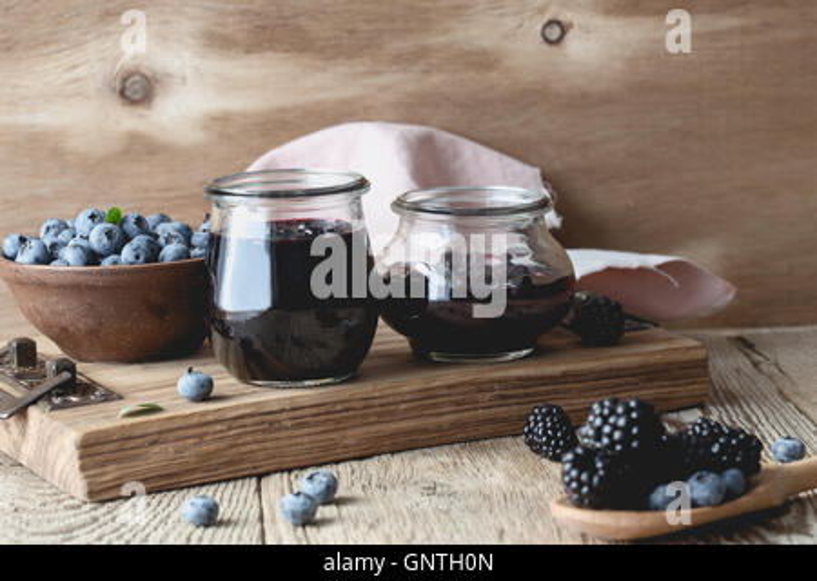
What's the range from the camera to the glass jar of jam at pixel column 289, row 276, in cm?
About 65.5 cm from the camera.
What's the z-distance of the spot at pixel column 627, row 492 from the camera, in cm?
59.8 cm or so.
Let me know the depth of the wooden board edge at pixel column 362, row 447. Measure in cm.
67.7 cm from the camera.
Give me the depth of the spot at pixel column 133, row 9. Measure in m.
Close to 0.841 m.
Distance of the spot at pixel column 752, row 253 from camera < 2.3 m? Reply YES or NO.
YES.
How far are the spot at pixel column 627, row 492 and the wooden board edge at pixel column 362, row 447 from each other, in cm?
Estimated: 12.6 cm.
